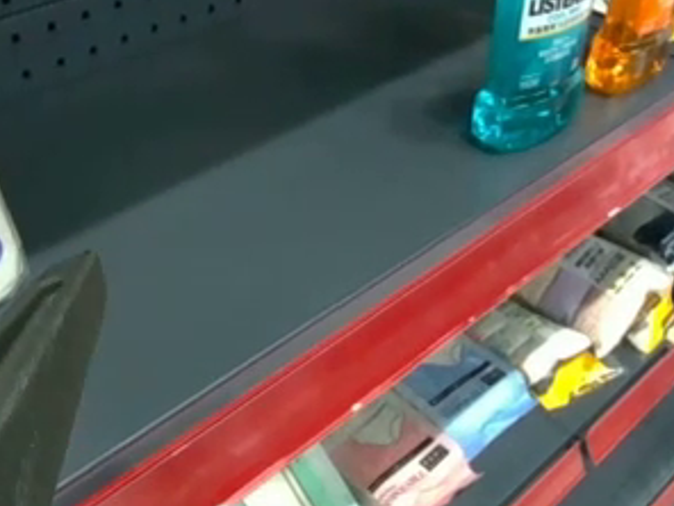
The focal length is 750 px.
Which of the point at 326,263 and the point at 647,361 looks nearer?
the point at 326,263

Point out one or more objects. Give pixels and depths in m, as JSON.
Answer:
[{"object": "grey shelf", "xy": [292, 226], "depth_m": 0.399}]

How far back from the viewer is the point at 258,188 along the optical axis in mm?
427

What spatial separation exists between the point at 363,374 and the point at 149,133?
0.738 feet

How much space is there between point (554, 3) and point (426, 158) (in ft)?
0.353

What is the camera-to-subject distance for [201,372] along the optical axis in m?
0.318

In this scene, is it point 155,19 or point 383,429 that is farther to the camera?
point 383,429

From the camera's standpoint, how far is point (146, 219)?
40.7 centimetres

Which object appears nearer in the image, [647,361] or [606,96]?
[606,96]

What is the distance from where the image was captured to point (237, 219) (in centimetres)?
40.4

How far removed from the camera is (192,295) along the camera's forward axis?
0.359m

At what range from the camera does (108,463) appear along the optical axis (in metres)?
0.284

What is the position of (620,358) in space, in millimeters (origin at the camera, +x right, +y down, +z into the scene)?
(335, 126, 870)

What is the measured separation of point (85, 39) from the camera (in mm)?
534

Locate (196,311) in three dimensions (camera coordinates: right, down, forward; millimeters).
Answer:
(-66, 28, 350)

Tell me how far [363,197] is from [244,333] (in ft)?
0.392

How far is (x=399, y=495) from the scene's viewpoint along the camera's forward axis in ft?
2.312

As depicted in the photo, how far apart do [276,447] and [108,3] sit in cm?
35.7
